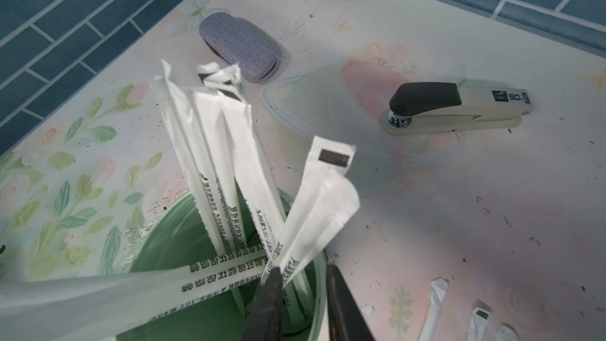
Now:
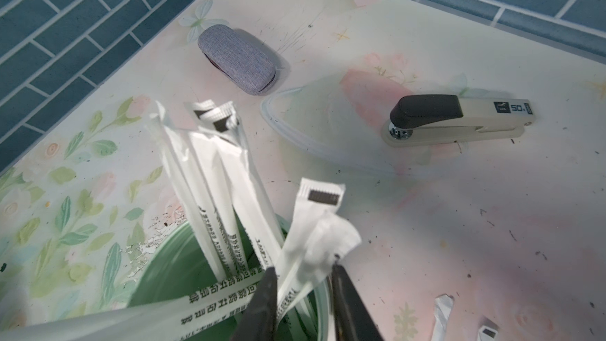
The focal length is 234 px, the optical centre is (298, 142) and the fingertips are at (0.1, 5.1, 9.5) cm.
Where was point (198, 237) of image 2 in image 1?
[199, 207]
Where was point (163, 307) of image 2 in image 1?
[164, 274]
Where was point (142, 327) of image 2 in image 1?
[142, 291]
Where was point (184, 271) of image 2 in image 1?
[184, 245]
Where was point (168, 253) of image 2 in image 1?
[168, 225]
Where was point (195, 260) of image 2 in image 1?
[196, 236]
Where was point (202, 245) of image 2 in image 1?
[203, 216]
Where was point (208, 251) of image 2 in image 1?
[209, 223]
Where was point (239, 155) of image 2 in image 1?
[243, 110]
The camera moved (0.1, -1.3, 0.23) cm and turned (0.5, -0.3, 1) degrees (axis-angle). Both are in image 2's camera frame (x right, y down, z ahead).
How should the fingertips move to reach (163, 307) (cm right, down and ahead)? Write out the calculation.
Match in image 1: (164, 274)
Lens distortion: small
Corrected for the turn = (164, 274) rotated by (-0.5, 0.3, -1) degrees = (167, 279)
Disparity in y = 279 − 307 = -28 px
Pixels from centre = 279 − 142 = 137 px
Depth = (focal length × move down − pixels from centre × move ahead) ÷ disparity = (234 × (-1.3) − 137 × 0.23) ÷ (-28) = (-304.2 − 31.51) ÷ (-28) = -335.71 ÷ (-28) = 12.0 cm
Right of the camera ≈ -7.0 cm
Down from the camera ≈ 7.9 cm
From the fingertips = (right, down, depth) − fingertips = (-7.0, 7.9, 12.0) − (0.1, 5.1, 9.5) = (-7.1, 2.8, 2.5) cm
Would the fingertips close on that exact spot? no
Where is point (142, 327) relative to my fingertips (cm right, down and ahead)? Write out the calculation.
Match in image 1: (142, 291)
Lens distortion: small
Corrected for the turn = (142, 291) rotated by (-0.5, 0.3, -1) degrees = (146, 296)
Disparity in y = 296 − 327 = -31 px
Pixels from centre = 296 − 142 = 154 px
Depth = (focal length × move down − pixels from centre × move ahead) ÷ disparity = (234 × (-1.3) − 154 × 0.23) ÷ (-31) = (-304.2 − 35.42) ÷ (-31) = -339.62 ÷ (-31) = 11.0 cm
Right of the camera ≈ -7.4 cm
Down from the camera ≈ 8.2 cm
From the fingertips = (right, down, depth) − fingertips = (-7.4, 8.2, 11.0) − (0.1, 5.1, 9.5) = (-7.5, 3.1, 1.5) cm
Would the fingertips close on that exact spot? no
